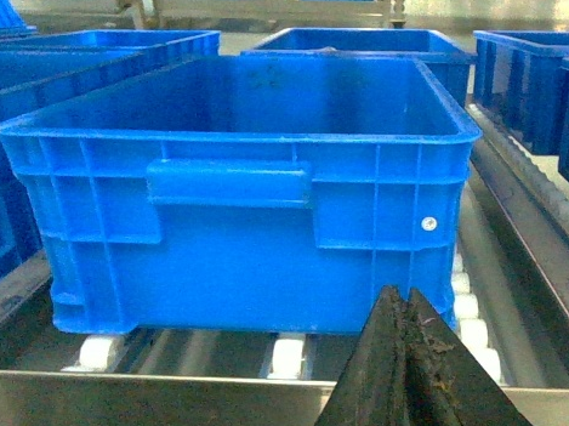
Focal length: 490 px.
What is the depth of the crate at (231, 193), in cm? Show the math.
True size ≈ 29.3 cm
Edges: (29, 193), (460, 193)
Apparent size = 460 - 29 = 431 px
Distance from the camera = focal length × true size / apparent size = 490 × 29.3 / 431 = 33.3 cm
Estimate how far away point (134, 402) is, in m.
0.313
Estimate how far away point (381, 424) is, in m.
0.065
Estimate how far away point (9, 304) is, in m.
0.377
